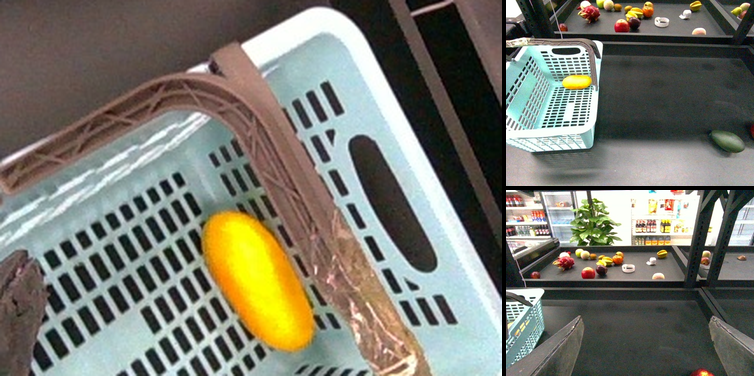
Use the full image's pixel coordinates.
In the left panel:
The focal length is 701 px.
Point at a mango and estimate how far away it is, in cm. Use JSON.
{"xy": [259, 280], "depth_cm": 53.7}
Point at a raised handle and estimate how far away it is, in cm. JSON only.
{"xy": [303, 201], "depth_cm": 24.4}
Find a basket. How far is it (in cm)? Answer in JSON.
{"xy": [460, 324], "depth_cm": 49.6}
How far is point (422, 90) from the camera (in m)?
0.70
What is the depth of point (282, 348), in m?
0.55
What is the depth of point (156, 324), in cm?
53.9
